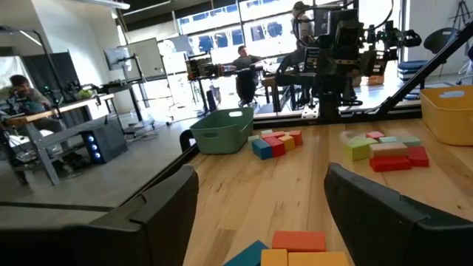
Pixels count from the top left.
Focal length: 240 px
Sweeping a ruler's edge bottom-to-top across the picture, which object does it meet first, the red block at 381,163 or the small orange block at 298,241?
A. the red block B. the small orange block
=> B.
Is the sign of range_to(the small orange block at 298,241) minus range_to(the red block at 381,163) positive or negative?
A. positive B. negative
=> B.
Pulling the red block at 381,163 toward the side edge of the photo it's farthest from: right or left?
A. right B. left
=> B.
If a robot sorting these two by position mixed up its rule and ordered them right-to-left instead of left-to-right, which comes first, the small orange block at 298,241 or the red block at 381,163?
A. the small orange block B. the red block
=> B.
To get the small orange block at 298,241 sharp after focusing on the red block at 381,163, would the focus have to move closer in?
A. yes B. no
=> A.
